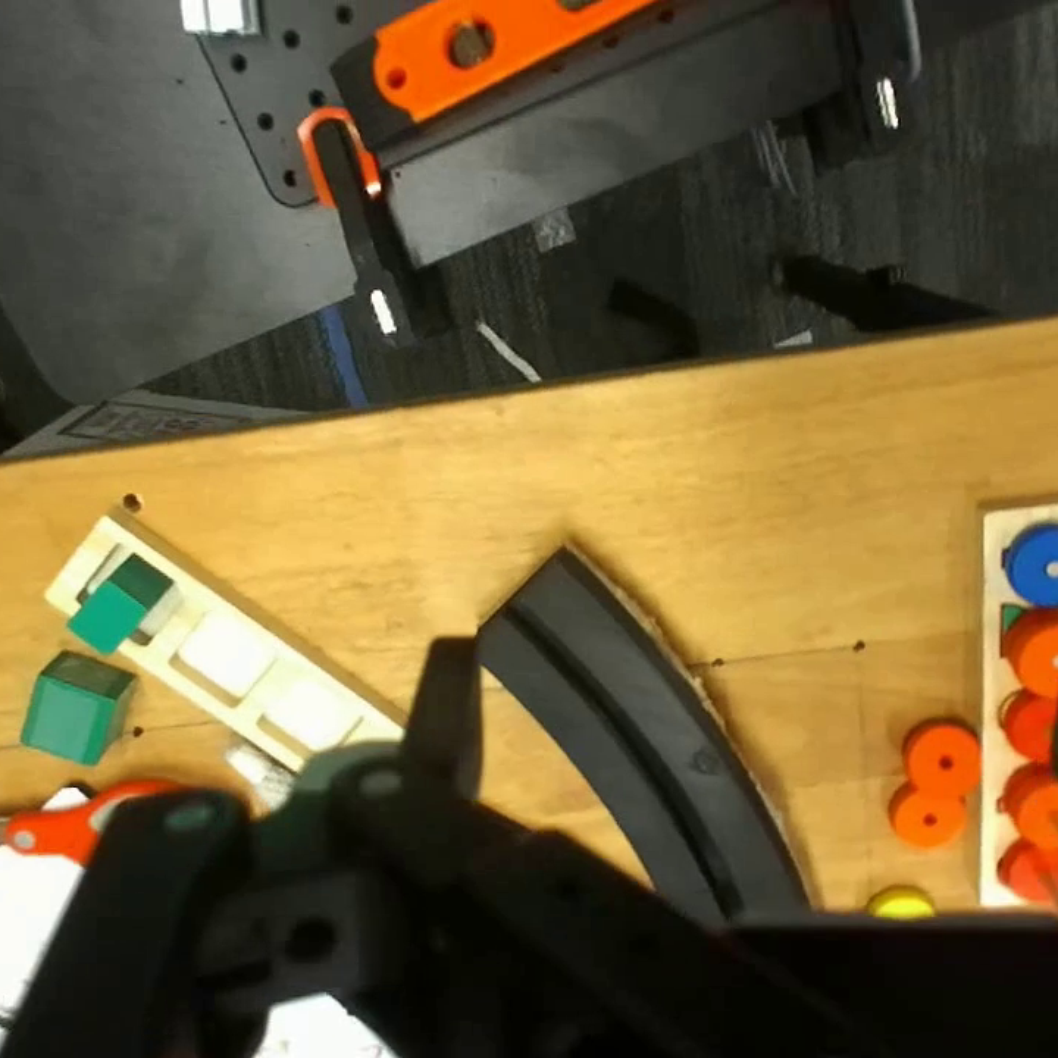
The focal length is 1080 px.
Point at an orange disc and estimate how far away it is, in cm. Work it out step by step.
Location: (942, 744)
Opposite edges: (904, 758), (979, 758)
Apparent size = 979 - 904 = 75 px
Actual size ~ 3.6 cm
Depth = focal length * actual size / apparent size = 1080 * 3.6 / 75 = 51.8 cm
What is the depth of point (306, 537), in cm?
50.6
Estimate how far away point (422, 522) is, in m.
0.503
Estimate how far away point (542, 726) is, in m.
0.502
